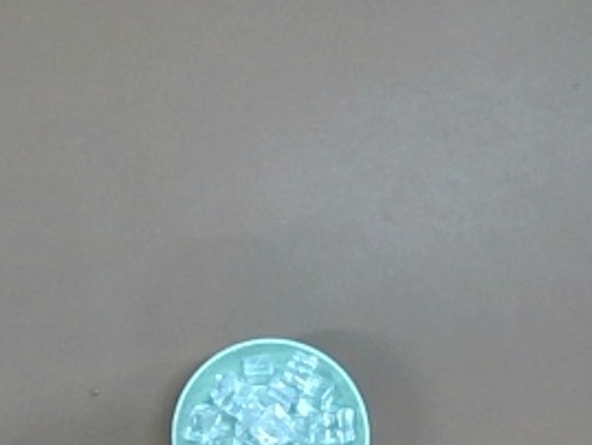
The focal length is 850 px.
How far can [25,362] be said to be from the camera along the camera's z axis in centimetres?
62.0

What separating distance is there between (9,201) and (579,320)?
0.425 metres

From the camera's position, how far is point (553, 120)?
0.628m

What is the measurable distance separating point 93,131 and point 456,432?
34.4cm

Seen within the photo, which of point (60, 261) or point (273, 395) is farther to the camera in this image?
point (60, 261)

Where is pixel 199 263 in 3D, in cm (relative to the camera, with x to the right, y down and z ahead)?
(-7.0, 3.1, 62.4)

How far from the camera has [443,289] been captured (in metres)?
0.621

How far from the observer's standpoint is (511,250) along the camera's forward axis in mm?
622

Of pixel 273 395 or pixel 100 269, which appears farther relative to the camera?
pixel 100 269

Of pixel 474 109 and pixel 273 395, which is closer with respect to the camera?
pixel 273 395

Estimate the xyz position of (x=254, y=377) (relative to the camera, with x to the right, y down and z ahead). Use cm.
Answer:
(-2.9, 10.8, 58.1)

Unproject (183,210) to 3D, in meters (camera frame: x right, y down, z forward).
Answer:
(-0.081, -0.007, 0.626)

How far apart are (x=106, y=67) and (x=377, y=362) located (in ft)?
0.948

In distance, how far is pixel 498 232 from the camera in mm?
623

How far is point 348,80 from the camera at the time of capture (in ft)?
2.070

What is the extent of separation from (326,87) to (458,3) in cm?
11.2

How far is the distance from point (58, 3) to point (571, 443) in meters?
0.492

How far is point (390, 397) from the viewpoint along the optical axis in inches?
24.26

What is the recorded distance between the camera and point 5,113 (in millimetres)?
632

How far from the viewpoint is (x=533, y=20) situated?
24.89 inches

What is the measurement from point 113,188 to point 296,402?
20.4cm
